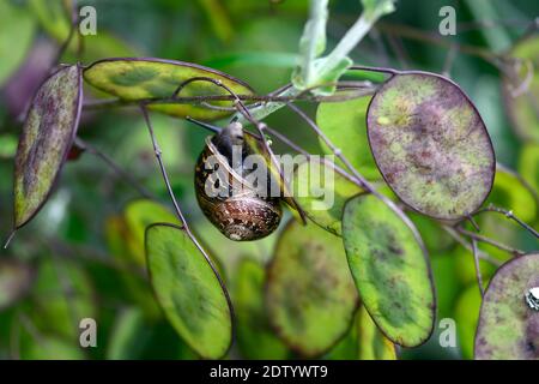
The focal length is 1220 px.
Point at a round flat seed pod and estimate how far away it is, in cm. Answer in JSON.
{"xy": [46, 141], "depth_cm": 34.2}
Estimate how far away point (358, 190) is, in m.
0.35
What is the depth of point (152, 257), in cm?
38.3
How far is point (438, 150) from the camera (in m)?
0.35
